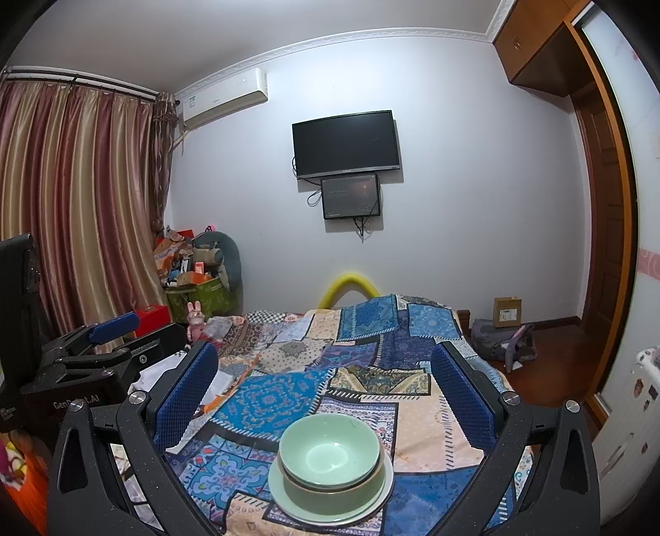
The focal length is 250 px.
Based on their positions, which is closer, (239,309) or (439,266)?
(439,266)

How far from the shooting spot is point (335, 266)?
1886mm

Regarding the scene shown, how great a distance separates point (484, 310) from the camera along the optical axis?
1667 mm

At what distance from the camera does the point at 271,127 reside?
177.4cm

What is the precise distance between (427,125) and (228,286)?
193.3cm

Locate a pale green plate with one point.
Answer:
(285, 495)

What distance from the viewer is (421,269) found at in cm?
173.0

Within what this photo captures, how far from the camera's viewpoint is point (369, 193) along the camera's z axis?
164.0cm

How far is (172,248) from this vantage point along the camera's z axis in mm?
1925

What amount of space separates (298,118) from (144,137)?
147.5 centimetres

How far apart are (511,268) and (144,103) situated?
357.4cm

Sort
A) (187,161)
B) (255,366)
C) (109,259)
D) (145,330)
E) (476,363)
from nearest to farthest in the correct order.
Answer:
1. (476,363)
2. (255,366)
3. (145,330)
4. (109,259)
5. (187,161)

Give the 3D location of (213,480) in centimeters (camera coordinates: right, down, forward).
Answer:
(-19.3, 36.2, 30.6)

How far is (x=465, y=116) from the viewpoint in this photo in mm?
1391

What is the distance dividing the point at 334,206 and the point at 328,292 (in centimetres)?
62.7

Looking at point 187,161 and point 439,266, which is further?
point 187,161

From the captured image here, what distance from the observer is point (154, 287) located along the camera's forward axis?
166.9 centimetres

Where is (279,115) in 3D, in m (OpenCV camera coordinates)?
(-0.343, -1.270, 1.733)
